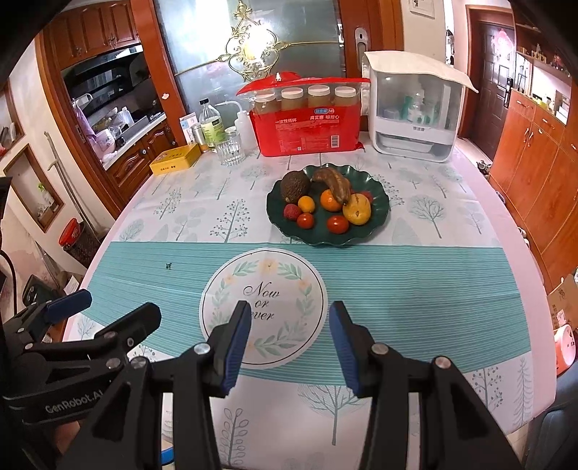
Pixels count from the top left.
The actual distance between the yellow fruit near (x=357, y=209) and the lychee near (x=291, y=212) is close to 4.7 in.
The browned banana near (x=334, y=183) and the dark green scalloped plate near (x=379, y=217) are 4.0 in apart.
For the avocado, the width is 2.6 in.
